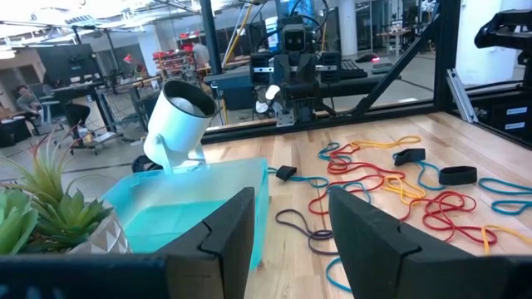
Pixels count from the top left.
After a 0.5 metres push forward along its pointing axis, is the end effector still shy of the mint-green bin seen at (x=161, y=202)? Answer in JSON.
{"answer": false}
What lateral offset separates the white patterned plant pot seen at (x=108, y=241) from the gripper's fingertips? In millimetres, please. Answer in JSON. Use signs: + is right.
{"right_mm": -142}
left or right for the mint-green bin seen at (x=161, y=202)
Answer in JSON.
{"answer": "left"}
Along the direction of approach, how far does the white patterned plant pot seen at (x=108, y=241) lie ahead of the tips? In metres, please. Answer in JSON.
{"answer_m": 0.084}
